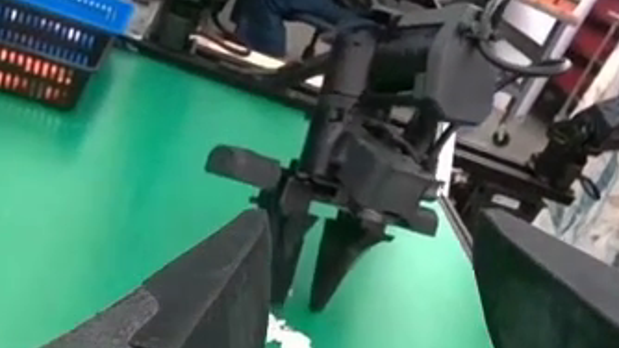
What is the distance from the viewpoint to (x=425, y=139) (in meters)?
0.43

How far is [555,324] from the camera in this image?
77 mm

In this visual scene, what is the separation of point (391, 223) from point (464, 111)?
94mm

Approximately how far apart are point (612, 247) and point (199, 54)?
1.76 m

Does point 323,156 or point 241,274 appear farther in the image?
point 323,156

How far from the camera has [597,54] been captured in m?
3.70

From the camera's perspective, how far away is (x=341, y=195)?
16.66 inches

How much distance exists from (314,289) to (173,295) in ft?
1.33

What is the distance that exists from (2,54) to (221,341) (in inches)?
21.10

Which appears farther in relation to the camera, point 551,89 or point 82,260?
point 551,89

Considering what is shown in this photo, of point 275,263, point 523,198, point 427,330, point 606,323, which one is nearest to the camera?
point 606,323

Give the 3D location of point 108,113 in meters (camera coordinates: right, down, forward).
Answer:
(-0.203, -0.061, 0.607)

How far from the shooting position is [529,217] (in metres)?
0.90

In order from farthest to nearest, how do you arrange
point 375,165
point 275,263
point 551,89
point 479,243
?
point 551,89 → point 275,263 → point 375,165 → point 479,243

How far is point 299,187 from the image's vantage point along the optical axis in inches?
17.31

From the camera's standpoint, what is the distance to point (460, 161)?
0.86 m

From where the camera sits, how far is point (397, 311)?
0.52 m

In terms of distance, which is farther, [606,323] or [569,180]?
[569,180]

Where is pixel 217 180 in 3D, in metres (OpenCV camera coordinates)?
(-0.088, 0.006, 0.583)

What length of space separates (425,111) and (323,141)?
7.6cm

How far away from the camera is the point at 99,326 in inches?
2.62

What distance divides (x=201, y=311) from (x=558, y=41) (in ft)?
12.46

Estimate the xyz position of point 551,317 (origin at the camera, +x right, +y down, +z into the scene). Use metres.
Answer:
(0.031, 0.018, 0.078)
